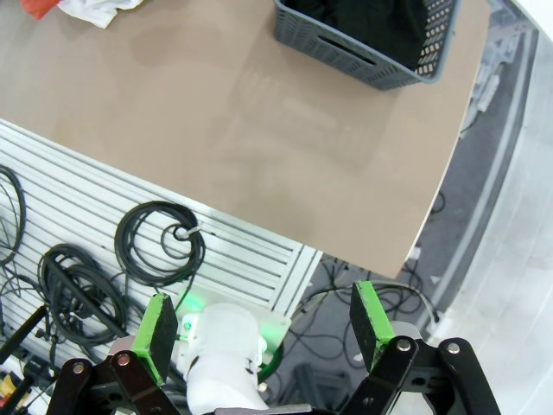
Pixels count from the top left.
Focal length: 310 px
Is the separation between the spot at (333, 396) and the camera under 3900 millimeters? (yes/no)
Yes.
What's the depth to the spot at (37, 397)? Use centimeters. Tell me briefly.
The camera sees the spot at (37, 397) at a depth of 54.3 centimeters.
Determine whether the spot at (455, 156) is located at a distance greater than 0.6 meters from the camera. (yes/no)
Yes.
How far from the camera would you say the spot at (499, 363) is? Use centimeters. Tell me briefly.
Along the camera's viewing axis, the spot at (499, 363) is 101.9 centimeters out.
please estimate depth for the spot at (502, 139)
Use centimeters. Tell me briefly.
The spot at (502, 139) appears at a camera distance of 143.5 centimeters.
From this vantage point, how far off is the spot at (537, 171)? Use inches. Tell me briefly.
The spot at (537, 171) appears at a camera distance of 47.2 inches.
